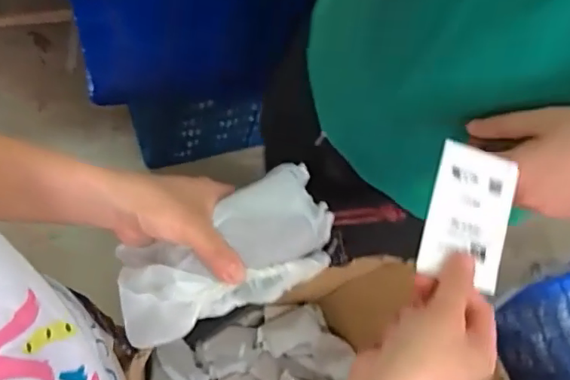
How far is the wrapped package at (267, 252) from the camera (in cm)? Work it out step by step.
Edges: (122, 320), (332, 213)
Real size ≈ 18.1 cm
Size in pixels = √((332 - 122)² + (320 - 213)²) = 236 px
Focal length ≈ 550 px
Distance from the camera = focal length · real size / size in pixels = 550 · 18.1 / 236 = 42.2 cm
